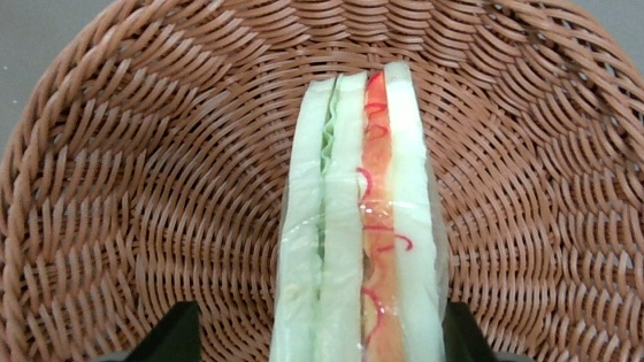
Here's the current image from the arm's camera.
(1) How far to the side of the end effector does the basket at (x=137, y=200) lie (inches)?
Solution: Maybe 3.9 in to the left.
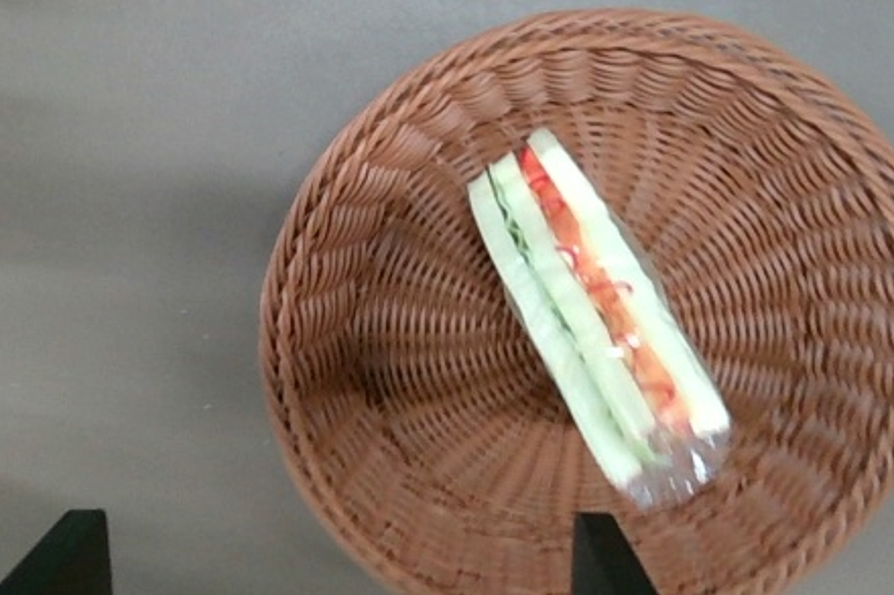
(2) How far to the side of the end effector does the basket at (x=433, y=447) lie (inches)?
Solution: Maybe 1.1 in to the right.
